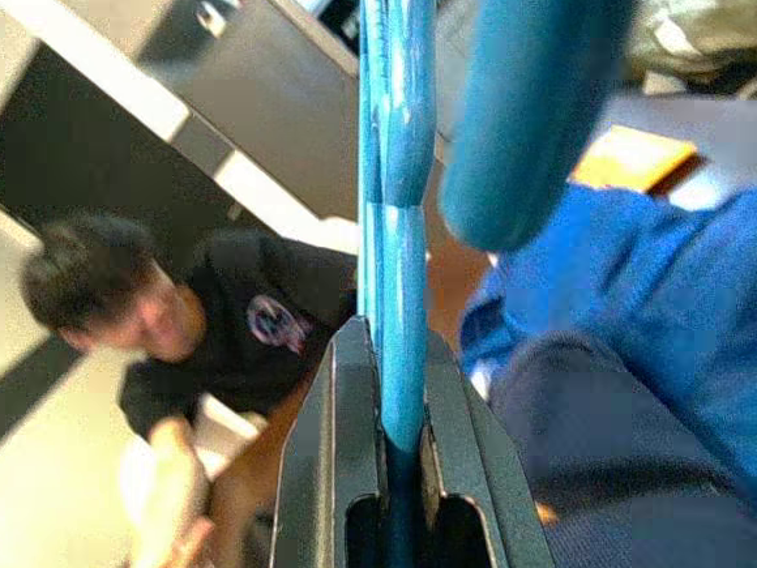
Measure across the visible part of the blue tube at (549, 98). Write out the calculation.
Actual size ≈ 1.3 cm
Edge pixels: (467, 82), (599, 109)
Apparent size = sqrt((599 - 467)^2 + (109 - 82)^2) = 135 px
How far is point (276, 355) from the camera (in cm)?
89.6
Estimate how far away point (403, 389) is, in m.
0.07
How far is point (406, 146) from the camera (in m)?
0.07
